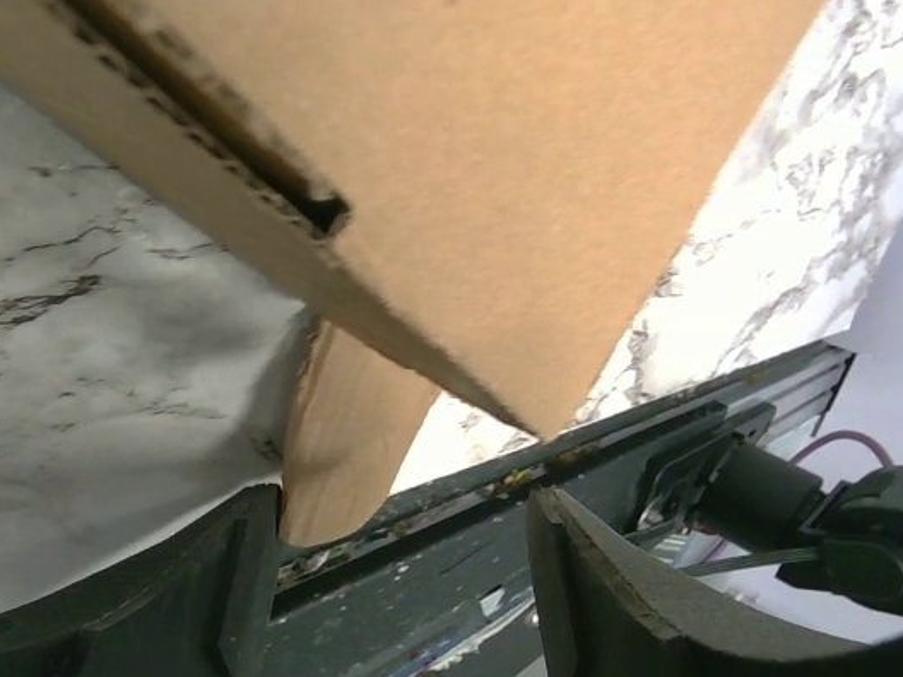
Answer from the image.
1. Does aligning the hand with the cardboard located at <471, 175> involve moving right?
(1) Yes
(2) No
1
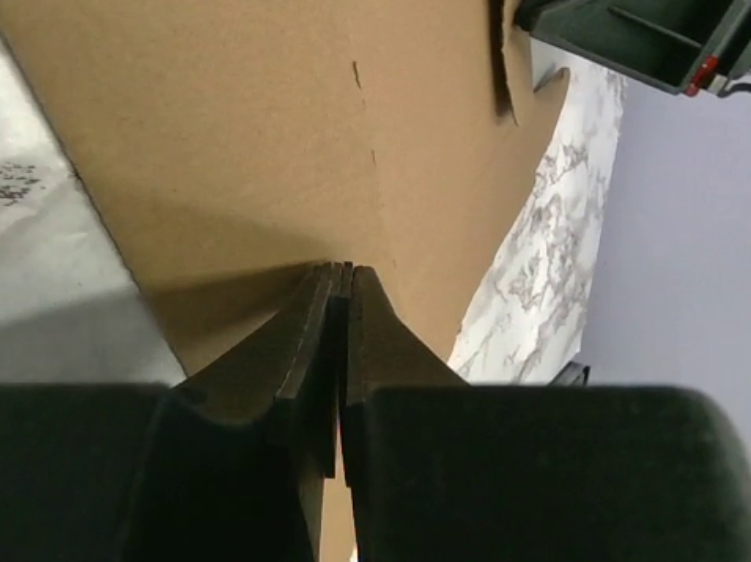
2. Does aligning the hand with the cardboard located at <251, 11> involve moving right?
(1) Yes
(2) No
2
